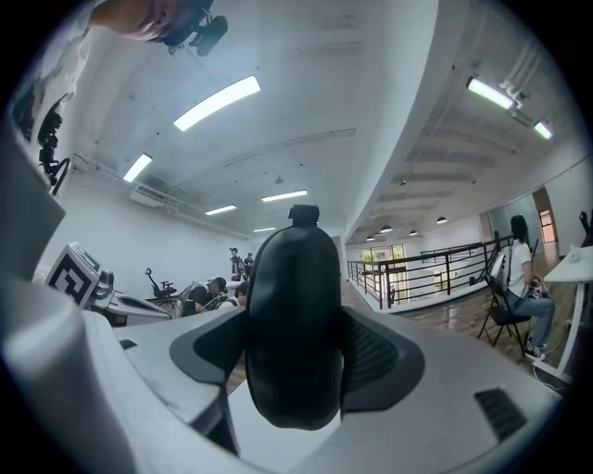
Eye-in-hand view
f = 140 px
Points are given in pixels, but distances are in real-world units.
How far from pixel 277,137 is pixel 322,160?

1.08 m

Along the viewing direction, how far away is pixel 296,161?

2.62 m

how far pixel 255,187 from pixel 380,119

2.95 m

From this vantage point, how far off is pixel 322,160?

2.61 m

